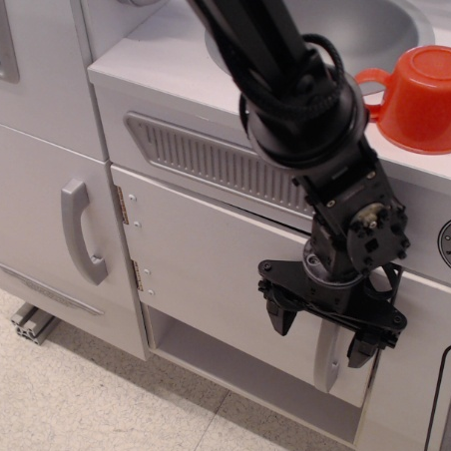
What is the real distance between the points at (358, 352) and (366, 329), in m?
0.022
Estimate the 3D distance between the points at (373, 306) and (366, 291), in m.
0.012
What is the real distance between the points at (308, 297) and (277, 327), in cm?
6.3
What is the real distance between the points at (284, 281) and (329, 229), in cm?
8.3
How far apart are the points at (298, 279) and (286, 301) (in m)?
0.021
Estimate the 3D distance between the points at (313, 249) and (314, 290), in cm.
3.5
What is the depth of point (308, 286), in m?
0.383
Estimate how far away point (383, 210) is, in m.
0.300
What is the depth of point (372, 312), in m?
0.391
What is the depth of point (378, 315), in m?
0.389
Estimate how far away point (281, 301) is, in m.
0.419
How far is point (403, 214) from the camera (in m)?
0.337
